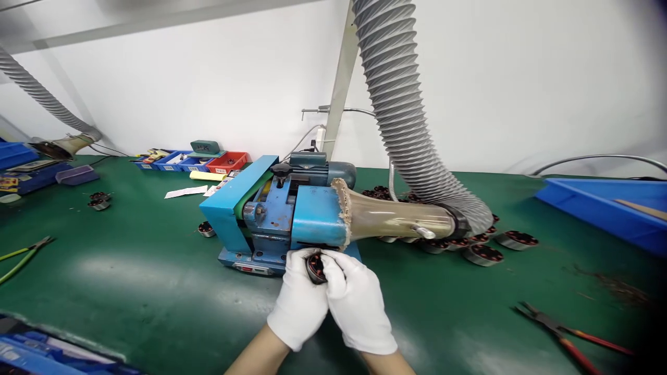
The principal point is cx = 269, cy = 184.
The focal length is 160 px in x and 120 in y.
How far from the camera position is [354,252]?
32.4cm

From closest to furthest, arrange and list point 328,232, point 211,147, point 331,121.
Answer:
point 328,232
point 331,121
point 211,147

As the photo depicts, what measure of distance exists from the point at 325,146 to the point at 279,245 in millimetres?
511

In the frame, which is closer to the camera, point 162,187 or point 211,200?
point 211,200

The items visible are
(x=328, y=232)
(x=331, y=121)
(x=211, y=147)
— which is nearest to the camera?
(x=328, y=232)

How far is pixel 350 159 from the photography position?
0.722 m

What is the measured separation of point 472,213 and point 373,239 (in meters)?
0.202

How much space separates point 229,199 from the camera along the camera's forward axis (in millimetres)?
237

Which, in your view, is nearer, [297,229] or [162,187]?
[297,229]

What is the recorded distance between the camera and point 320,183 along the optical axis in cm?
43.7

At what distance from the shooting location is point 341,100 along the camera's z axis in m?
0.494

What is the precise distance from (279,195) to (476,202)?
330 millimetres

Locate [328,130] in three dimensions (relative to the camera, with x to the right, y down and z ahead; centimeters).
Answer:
(21.2, -25.6, 57.8)

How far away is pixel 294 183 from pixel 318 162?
0.104m

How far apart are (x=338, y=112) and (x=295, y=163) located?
0.953 ft

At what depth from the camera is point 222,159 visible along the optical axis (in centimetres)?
86.9

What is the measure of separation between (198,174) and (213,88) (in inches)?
19.21

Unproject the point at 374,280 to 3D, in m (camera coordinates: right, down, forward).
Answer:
(0.128, 0.154, 0.197)

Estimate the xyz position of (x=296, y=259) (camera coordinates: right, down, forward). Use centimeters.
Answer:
(3.8, 14.0, 22.8)

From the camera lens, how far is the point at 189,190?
63.7 centimetres

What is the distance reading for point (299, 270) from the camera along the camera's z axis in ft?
0.706

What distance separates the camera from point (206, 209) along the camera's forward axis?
229 mm
